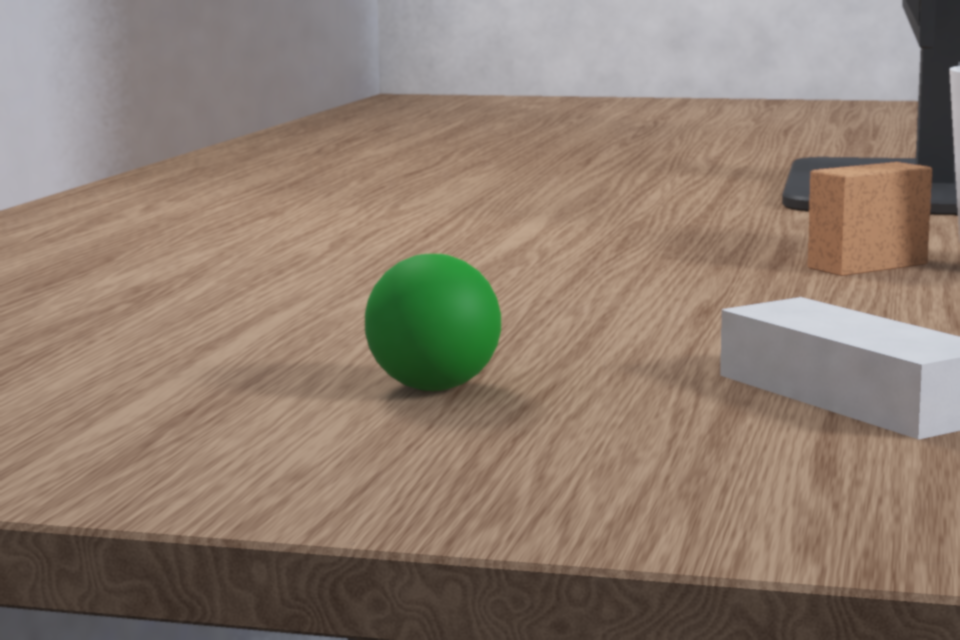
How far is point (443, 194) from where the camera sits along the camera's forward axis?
4.154 ft

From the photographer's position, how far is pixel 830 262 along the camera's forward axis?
3.158ft

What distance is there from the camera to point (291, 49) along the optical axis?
1757 millimetres

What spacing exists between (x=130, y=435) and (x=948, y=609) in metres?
0.317

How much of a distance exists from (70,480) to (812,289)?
449 mm

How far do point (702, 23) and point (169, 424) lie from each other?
136.2cm

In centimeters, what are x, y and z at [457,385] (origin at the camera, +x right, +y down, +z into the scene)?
(-0.9, 2.7, 72.0)

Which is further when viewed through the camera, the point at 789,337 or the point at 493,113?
the point at 493,113

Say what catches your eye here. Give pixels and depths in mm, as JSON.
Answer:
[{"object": "block", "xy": [846, 363], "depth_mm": 681}, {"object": "box", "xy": [869, 218], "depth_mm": 959}]

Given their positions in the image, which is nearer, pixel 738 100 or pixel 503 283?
pixel 503 283

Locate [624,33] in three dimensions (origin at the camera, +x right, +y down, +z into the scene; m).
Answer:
(0.162, -0.320, 1.965)

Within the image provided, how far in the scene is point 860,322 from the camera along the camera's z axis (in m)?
0.716

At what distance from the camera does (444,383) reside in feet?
2.337

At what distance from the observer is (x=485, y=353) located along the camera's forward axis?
0.712 m

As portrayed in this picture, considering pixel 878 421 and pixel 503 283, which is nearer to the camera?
pixel 878 421

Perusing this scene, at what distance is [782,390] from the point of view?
0.715 m

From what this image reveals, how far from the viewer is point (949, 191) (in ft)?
3.902

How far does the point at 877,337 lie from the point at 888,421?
40 millimetres
